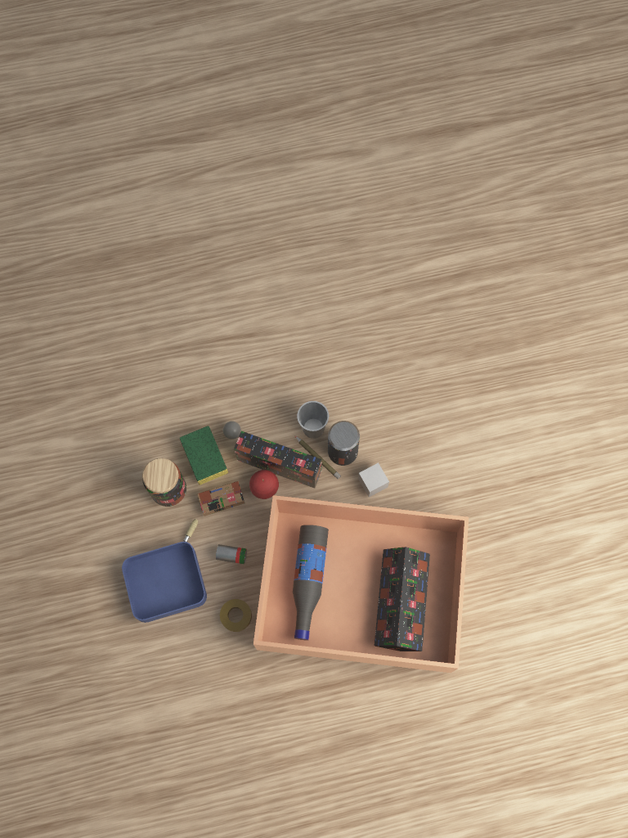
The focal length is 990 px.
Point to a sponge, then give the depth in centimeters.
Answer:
[204, 455], 213.9 centimeters

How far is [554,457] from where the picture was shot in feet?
7.124

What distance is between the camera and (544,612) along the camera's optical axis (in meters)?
2.067

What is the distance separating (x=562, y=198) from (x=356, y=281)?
0.543 m

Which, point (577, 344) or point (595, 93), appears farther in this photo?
point (595, 93)

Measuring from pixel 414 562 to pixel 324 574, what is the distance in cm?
20.1

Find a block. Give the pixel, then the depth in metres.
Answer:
(373,479), 2.110 metres

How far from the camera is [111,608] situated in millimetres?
2077

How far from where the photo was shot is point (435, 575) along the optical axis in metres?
2.090

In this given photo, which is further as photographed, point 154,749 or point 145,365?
point 145,365

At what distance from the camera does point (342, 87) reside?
247.7cm

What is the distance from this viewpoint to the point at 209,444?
214.6cm

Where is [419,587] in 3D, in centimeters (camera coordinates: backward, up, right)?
(-201.5, -34.3, 21.3)

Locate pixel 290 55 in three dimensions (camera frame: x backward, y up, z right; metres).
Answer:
(-2.509, 0.919, -0.059)

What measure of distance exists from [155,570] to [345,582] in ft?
1.318

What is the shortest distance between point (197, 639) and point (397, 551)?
453 mm

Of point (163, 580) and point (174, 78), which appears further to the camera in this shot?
point (174, 78)

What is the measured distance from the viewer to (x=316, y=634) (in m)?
2.053

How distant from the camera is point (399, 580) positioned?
6.555ft
